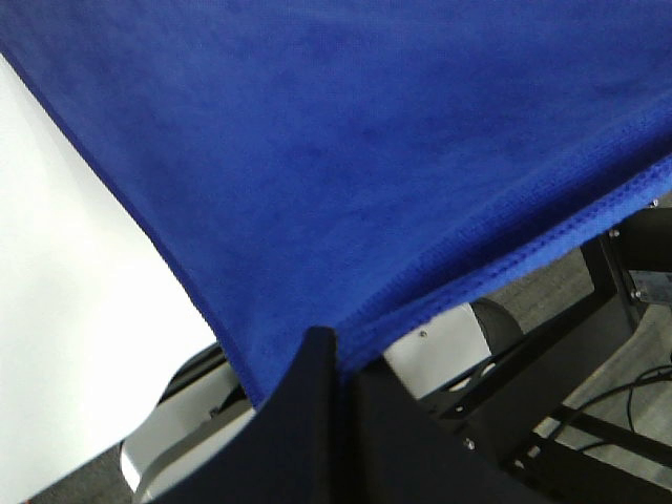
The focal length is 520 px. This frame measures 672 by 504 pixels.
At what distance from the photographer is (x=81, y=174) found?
34.3 cm

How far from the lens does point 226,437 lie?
1.924ft

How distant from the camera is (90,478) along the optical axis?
3.235ft

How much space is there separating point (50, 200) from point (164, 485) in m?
0.369

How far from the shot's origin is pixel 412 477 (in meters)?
0.064

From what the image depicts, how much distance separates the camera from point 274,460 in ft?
0.223

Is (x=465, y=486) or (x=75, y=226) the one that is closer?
(x=465, y=486)

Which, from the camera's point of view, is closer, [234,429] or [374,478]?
[374,478]

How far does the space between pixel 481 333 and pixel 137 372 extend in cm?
49.1

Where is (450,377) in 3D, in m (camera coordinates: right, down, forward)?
(0.154, 0.195, 0.685)

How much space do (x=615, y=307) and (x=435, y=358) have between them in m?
0.222

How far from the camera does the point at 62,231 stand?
33.7cm

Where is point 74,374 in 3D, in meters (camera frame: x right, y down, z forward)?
(-0.168, 0.094, 0.339)

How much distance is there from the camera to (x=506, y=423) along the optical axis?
504mm

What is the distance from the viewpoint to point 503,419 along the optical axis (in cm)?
50.3

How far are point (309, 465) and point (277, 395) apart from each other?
0.071ft

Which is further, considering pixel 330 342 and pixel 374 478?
pixel 330 342
